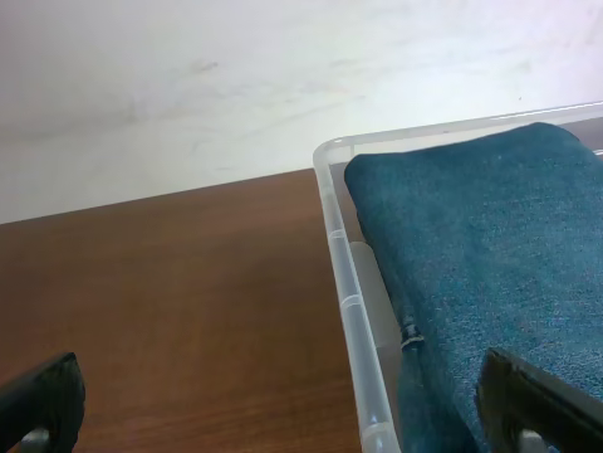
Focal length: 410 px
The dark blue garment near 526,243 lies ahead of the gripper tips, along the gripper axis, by 0.109 m.
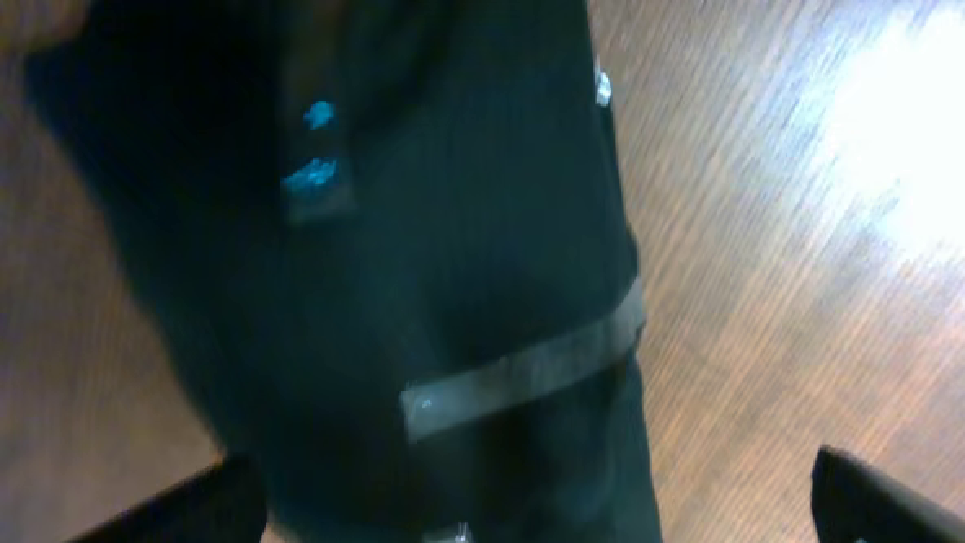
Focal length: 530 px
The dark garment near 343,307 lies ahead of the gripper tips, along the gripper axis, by 0.022 m.
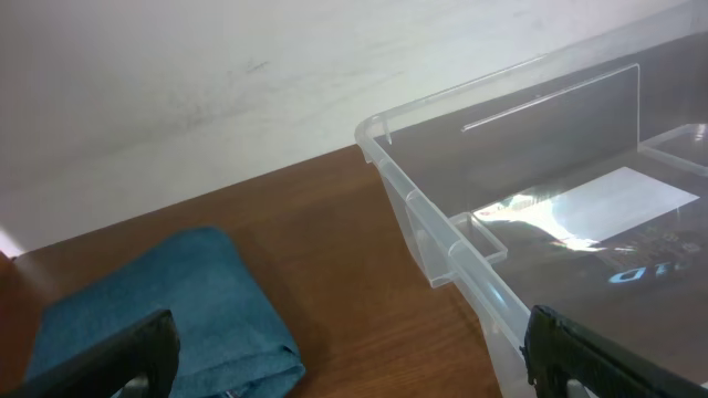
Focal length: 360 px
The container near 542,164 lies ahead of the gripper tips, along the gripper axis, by 0.277 m.
